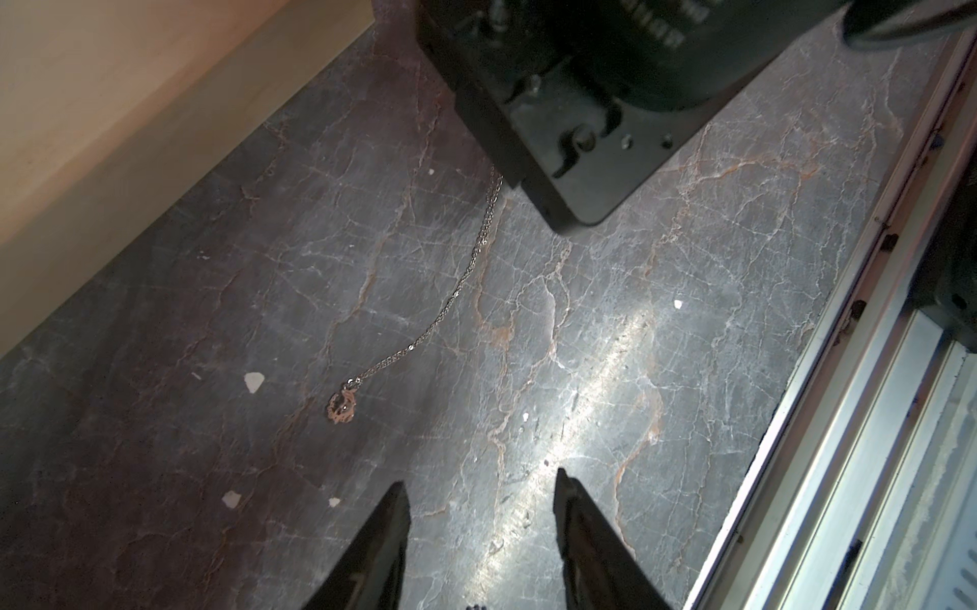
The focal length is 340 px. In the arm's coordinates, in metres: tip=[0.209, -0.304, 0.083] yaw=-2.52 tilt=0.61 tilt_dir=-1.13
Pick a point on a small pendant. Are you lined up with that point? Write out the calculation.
Small pendant: pixel (341, 407)
Spot straight below the gripper: (466, 432)
Error right in the picture ≈ -0.059 m
Error up in the picture ≈ 0.013 m
Picture right, in the arm's axes = (cos(yaw), sin(yaw)) = (cos(-2.52), sin(-2.52)) = (-0.813, -0.582)
Picture up, in the arm's axes = (-sin(yaw), cos(yaw)) = (0.582, -0.813)
Move = error right × picture right + error up × picture up = -0.059 × (-0.813, -0.582) + 0.013 × (0.582, -0.813) = (0.056, 0.024) m
Goal = tip + move = (0.209, -0.304) + (0.056, 0.024) = (0.265, -0.280) m
Length of the move = √(0.056² + 0.024²) = 0.061 m
Lined up (within 0.02 m)? 0.061 ≥ 0.02, so no
